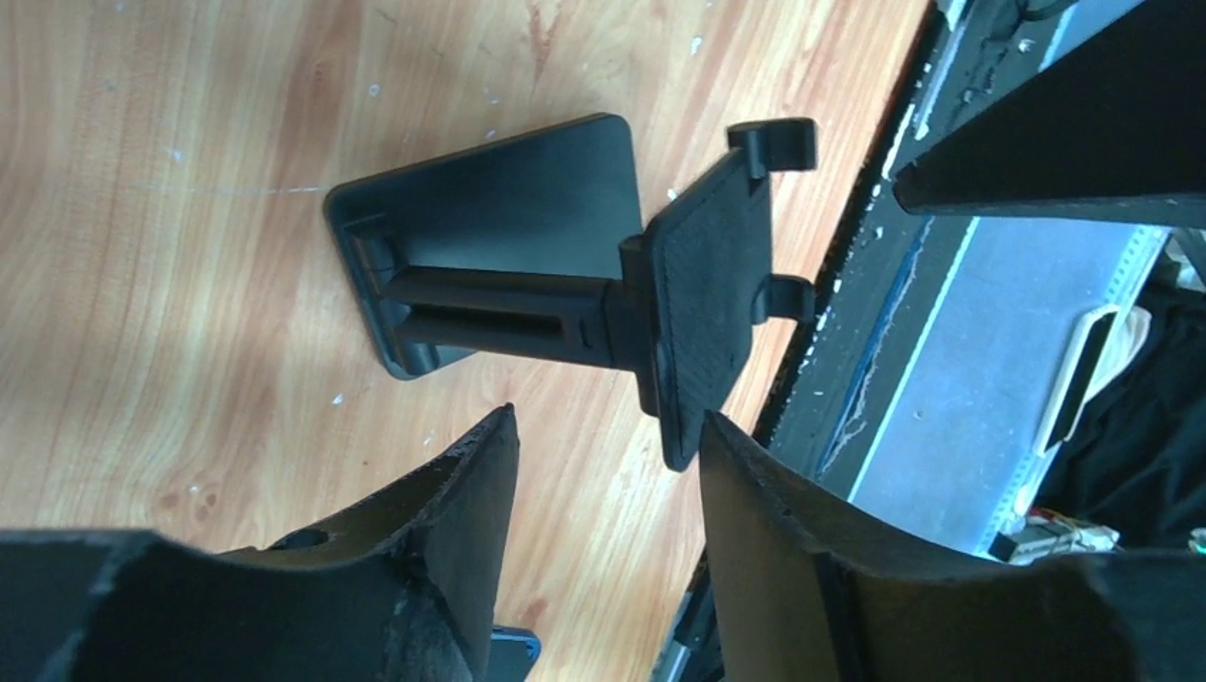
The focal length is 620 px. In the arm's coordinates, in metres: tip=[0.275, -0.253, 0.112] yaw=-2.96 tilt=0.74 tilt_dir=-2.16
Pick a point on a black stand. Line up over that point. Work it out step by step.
Black stand: at (475, 233)
Going straight down, the gripper lands at: (545, 370)
Offset right in the image ≈ 0.005 m, after correcting for the viewing angle (in raw pixels, the point is left of the landing spot)
Offset up in the image ≈ 0.028 m
Image right, in the arm's axes = (cos(yaw), sin(yaw)) = (cos(-2.96), sin(-2.96)) = (-0.984, -0.181)
Image up, in the arm's axes = (-sin(yaw), cos(yaw)) = (0.181, -0.984)
Move = offset right × image right + offset up × image up = 0.005 × (-0.984, -0.181) + 0.028 × (0.181, -0.984) = (0.000, -0.028) m
New position = tip + move = (0.275, -0.253) + (0.000, -0.028) = (0.275, -0.281) m
Distance to move = √(0.000² + (-0.028)²) = 0.028 m
Lined up already (within 0.02 m)? 0.028 ≥ 0.02, so no
